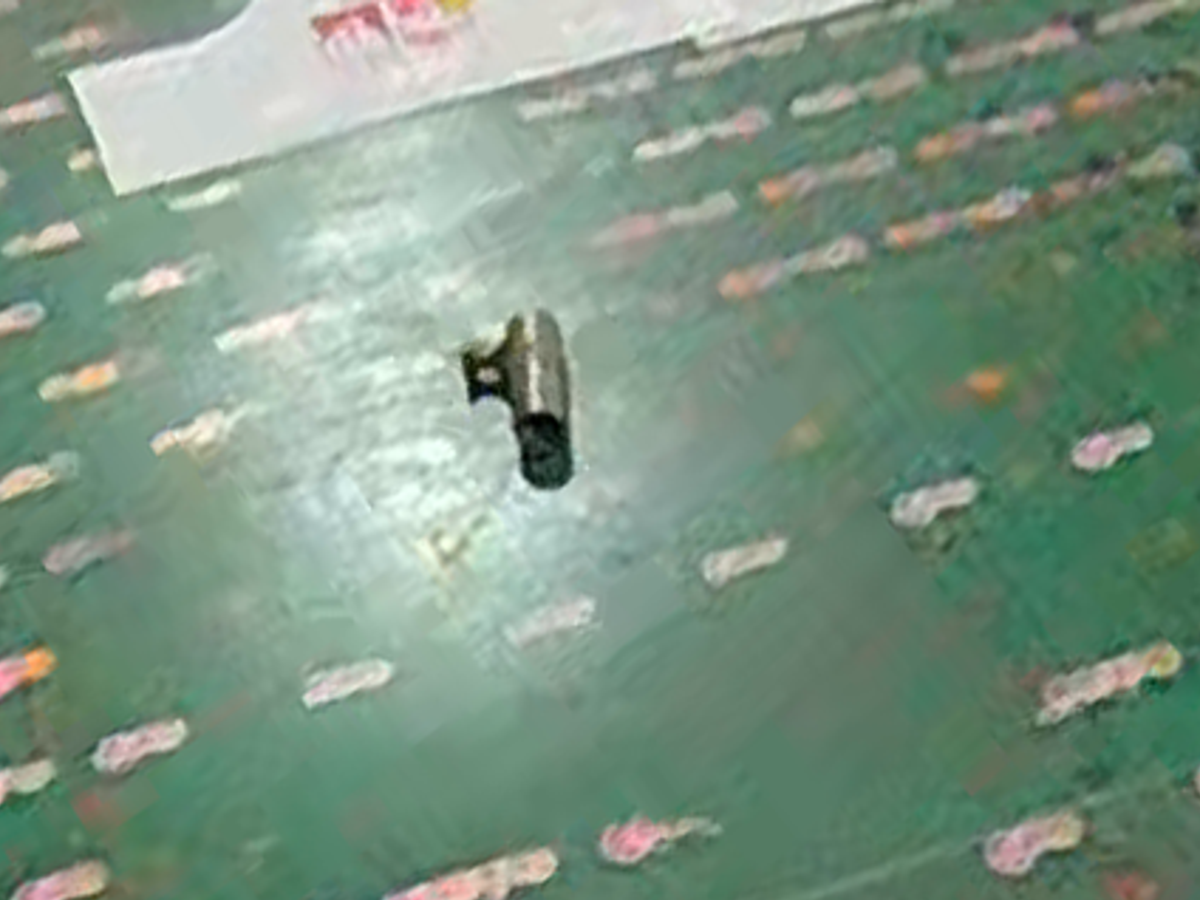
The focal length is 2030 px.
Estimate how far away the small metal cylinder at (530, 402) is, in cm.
80.3
